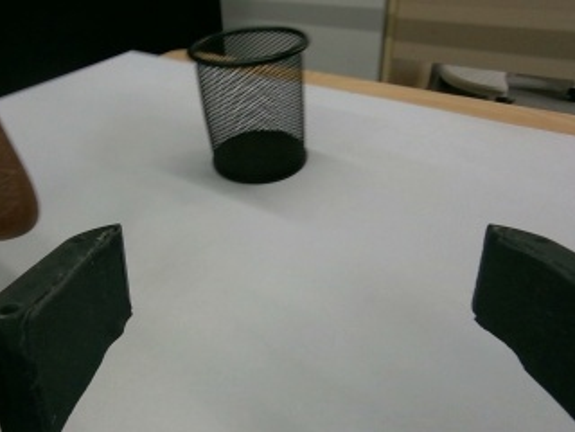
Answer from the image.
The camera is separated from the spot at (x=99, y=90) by 497 mm.
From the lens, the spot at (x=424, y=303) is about 218 mm away.
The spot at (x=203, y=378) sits 185 mm from the camera.
